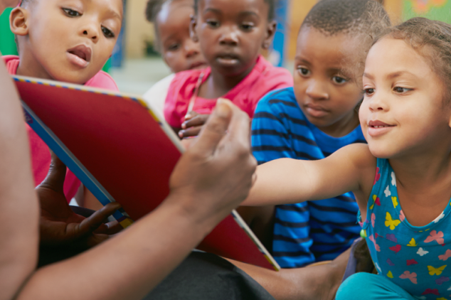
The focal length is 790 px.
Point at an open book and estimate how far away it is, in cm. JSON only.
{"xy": [122, 155], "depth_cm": 85.7}
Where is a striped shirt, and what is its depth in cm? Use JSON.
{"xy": [314, 215], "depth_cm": 134.7}
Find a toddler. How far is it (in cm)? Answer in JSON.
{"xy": [319, 121], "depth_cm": 133.7}
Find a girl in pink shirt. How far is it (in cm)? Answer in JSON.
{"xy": [66, 39], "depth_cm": 121.9}
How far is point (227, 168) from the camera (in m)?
0.75
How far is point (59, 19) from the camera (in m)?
1.22
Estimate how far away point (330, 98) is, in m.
1.31
